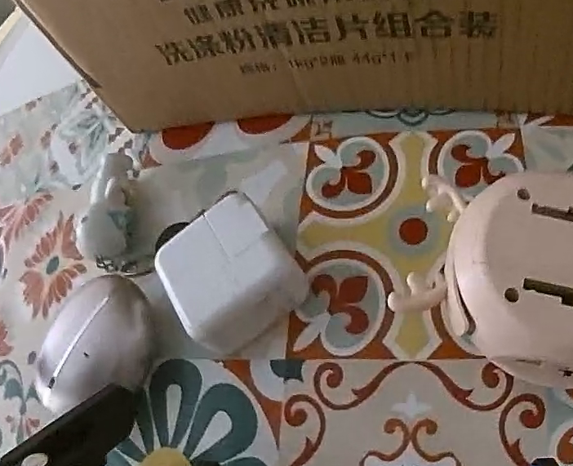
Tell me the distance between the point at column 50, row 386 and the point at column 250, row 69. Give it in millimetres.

approx. 150 millimetres

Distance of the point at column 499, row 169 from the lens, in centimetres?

approx. 18.5 centimetres

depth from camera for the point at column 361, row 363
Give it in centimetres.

approx. 16.6 centimetres

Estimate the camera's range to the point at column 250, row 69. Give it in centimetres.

approx. 20.6 centimetres

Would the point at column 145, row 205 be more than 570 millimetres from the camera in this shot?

no

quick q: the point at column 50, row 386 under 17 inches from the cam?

yes

